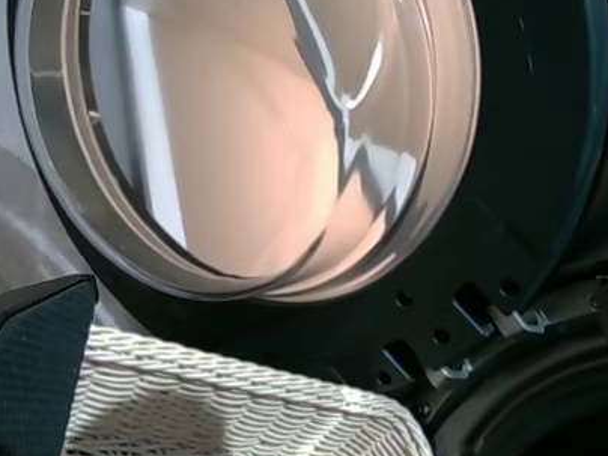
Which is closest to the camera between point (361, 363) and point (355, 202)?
Point (355, 202)
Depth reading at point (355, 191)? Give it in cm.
About 32.2 centimetres
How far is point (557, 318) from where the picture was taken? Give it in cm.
About 35.0 centimetres
